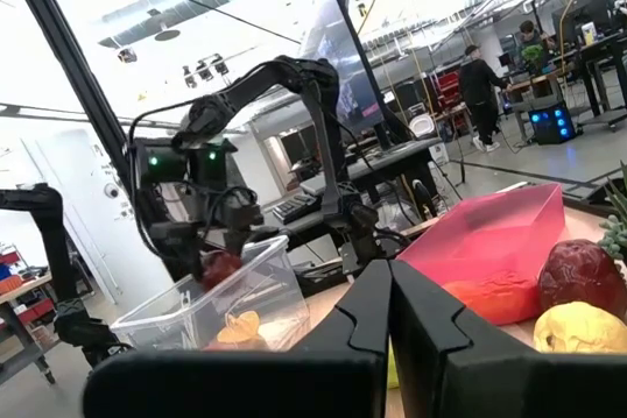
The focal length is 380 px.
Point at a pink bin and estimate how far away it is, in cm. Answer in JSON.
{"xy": [495, 234], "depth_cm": 68.8}
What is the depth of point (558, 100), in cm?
415.5
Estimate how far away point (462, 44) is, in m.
4.699
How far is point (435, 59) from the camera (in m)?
4.711
